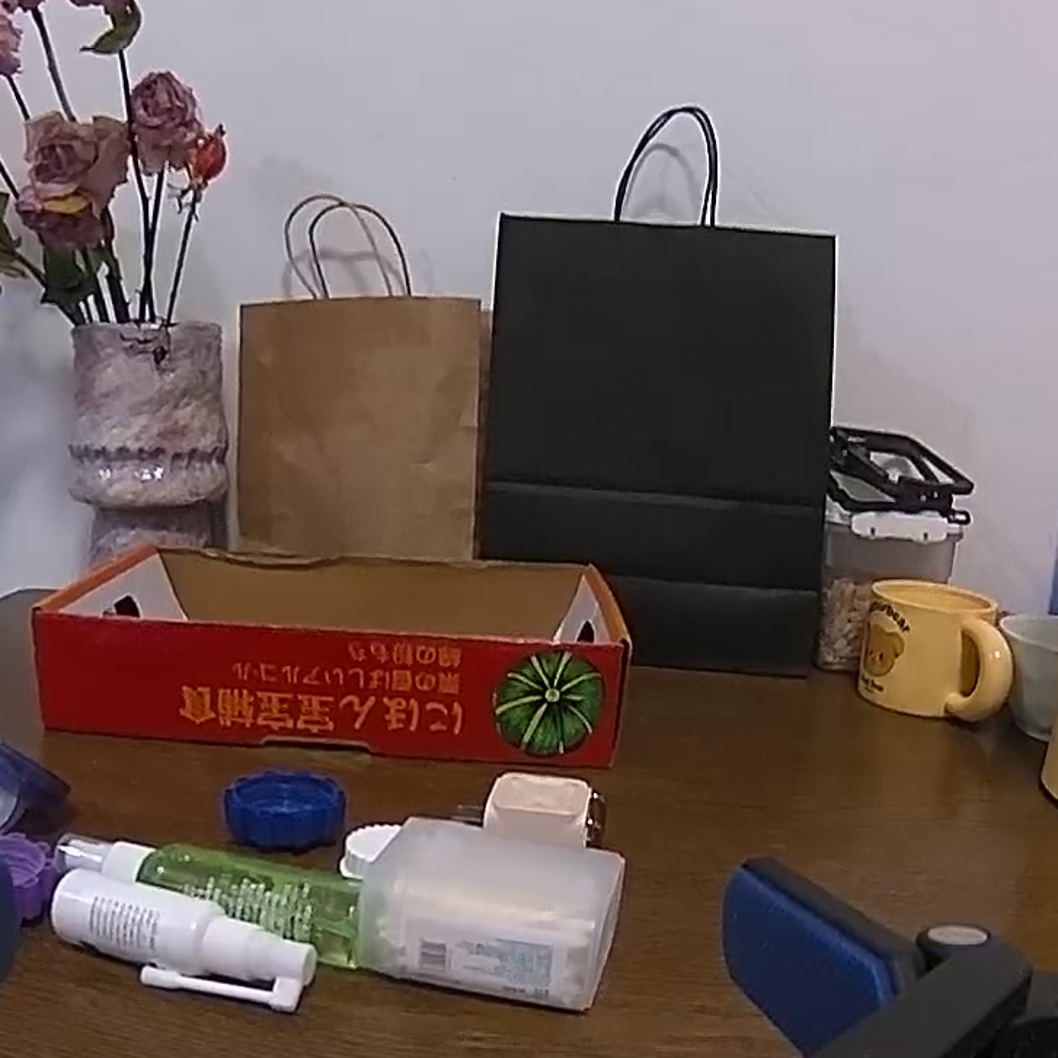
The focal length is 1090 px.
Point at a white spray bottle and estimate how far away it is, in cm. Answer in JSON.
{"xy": [154, 921], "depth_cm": 35.5}
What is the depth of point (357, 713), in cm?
57.9
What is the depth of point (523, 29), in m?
0.81
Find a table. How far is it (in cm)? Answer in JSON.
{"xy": [978, 833], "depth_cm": 48.0}
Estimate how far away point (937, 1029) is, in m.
0.07
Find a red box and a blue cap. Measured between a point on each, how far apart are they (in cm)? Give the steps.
Red box: pixel (329, 689), depth ~ 57.7 cm
Blue cap: pixel (281, 812), depth ~ 45.5 cm
Gap across the image ~ 4.7 cm
Depth gap = 57.7 - 45.5 = 12.2 cm
Distance = sqrt(gap across the image**2 + depth gap**2) = sqrt(4.7**2 + 12.2**2) = 13.1 cm
